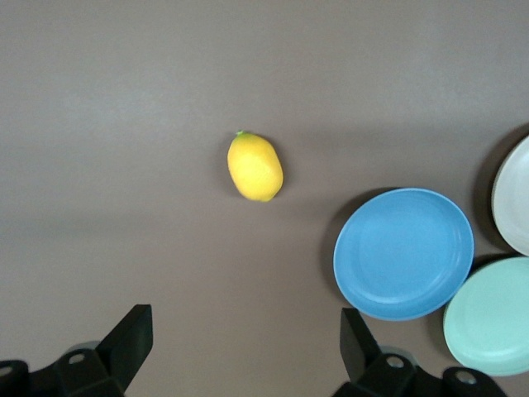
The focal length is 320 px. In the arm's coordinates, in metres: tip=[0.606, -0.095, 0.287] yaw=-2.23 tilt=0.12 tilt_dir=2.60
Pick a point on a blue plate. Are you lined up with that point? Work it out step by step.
Blue plate: at (405, 247)
Spot straight below the gripper: (256, 203)
Error right in the image ≈ 0.213 m
Error up in the image ≈ -0.069 m
Image right, in the arm's axes = (cos(yaw), sin(yaw)) = (cos(-2.23), sin(-2.23)) = (-0.612, -0.790)
Image up, in the arm's axes = (-sin(yaw), cos(yaw)) = (0.790, -0.612)
Move = error right × image right + error up × image up = 0.213 × (-0.612, -0.790) + (-0.069) × (0.790, -0.612) = (-0.185, -0.126) m
Target = tip + move = (0.606, -0.095) + (-0.185, -0.126) = (0.421, -0.221) m
Distance to move = √((-0.185)² + (-0.126)²) = 0.224 m
Lined up (within 0.02 m)? 0.224 ≥ 0.02, so no
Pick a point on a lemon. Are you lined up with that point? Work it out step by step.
Lemon: at (254, 165)
Spot straight below the gripper: (256, 203)
Error right in the image ≈ 0.000 m
Error up in the image ≈ 0.059 m
Image right, in the arm's axes = (cos(yaw), sin(yaw)) = (cos(-2.23), sin(-2.23)) = (-0.612, -0.790)
Image up, in the arm's axes = (-sin(yaw), cos(yaw)) = (0.790, -0.612)
Move = error right × image right + error up × image up = 0.000 × (-0.612, -0.790) + 0.059 × (0.790, -0.612) = (0.047, -0.036) m
Target = tip + move = (0.606, -0.095) + (0.047, -0.036) = (0.653, -0.131) m
Distance to move = √(0.047² + (-0.036)²) = 0.059 m
Lined up (within 0.02 m)? 0.059 ≥ 0.02, so no
